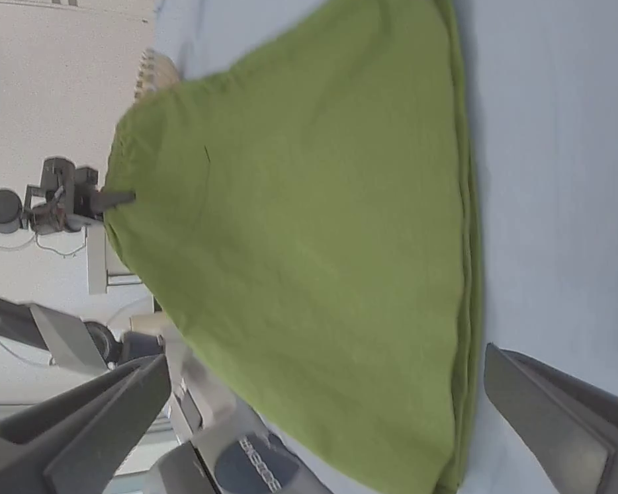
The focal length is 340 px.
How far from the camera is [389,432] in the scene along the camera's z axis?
17.3 cm

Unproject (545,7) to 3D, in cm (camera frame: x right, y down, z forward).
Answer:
(8.8, -8.5, 9.0)

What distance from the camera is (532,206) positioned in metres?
0.110

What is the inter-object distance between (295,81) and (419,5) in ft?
0.358

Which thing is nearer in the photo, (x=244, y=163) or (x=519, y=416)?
(x=519, y=416)

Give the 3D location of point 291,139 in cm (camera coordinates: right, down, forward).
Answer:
(-1.2, -7.3, 22.7)

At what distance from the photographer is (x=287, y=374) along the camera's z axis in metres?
0.233

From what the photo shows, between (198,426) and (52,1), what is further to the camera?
(52,1)

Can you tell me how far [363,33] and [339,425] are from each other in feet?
0.739

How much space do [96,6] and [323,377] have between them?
2737 millimetres

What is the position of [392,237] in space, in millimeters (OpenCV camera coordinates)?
(40, -4, 164)

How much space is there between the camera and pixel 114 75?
2.254 metres

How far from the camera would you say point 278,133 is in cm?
24.1

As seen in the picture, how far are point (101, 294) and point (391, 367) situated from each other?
3766 mm

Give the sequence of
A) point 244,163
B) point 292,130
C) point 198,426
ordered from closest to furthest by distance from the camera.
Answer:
point 292,130 < point 244,163 < point 198,426

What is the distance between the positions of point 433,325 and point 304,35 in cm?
19.4

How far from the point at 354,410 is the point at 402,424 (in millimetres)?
34

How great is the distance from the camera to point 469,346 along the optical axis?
0.134 metres

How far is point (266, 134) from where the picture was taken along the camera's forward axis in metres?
0.257

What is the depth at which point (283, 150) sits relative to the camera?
0.777 feet

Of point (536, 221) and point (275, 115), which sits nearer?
point (536, 221)

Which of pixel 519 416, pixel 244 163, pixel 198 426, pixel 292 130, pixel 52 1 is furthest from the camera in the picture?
pixel 52 1

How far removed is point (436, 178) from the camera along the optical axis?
5.50 inches
